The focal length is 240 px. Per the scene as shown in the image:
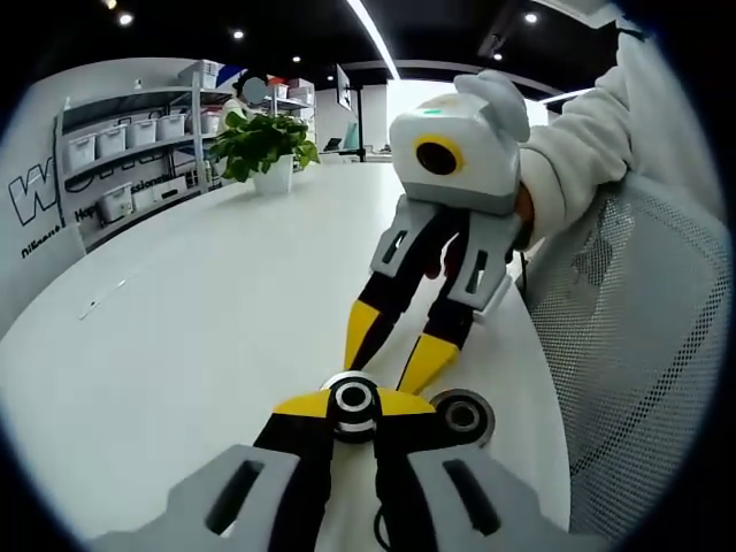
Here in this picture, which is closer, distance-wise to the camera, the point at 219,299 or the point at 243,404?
the point at 243,404

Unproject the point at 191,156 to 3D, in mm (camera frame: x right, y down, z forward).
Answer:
(-1998, -1447, 2043)

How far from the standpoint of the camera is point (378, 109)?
441.2 centimetres

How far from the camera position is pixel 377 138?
186.72 inches

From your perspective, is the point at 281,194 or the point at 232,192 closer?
the point at 281,194

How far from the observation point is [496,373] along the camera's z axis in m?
0.151

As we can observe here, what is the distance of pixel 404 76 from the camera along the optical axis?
391.7 centimetres

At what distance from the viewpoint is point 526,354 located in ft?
0.529

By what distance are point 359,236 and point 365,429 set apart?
0.303 metres

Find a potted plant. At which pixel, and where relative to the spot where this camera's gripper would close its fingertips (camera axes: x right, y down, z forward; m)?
(267,145), offset (-0.294, -0.471, 0.503)

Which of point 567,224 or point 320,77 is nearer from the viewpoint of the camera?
point 567,224

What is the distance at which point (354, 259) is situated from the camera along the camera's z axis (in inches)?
12.05

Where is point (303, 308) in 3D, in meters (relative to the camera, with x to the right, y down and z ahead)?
(-0.056, 0.026, 0.224)

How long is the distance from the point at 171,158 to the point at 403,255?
3058mm

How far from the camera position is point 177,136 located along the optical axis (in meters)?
1.456

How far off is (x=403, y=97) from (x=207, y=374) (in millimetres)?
5837

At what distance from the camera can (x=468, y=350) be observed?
0.174m

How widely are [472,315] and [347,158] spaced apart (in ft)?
7.115
